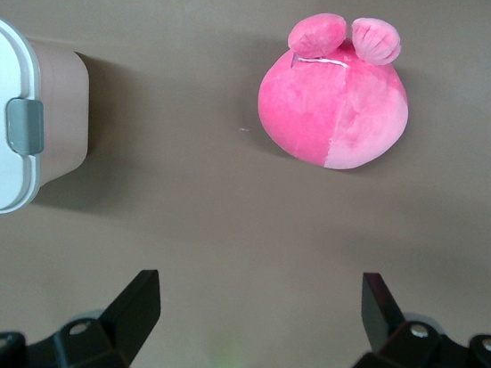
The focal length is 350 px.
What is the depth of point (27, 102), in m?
0.38
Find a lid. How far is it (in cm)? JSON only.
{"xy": [20, 104], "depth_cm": 38.0}
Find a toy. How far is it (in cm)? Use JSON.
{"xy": [333, 101], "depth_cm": 37.4}
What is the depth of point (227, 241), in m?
0.57
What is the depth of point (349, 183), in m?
0.53
